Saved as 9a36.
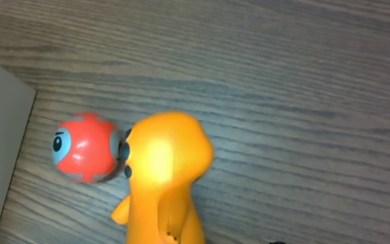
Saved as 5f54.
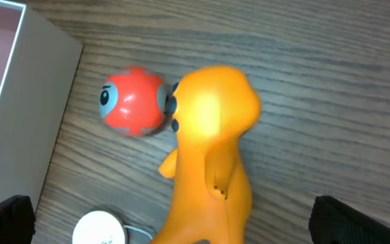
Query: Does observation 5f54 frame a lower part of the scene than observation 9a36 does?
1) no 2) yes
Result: 2
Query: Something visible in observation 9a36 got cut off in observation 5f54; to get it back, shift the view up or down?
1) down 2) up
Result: 2
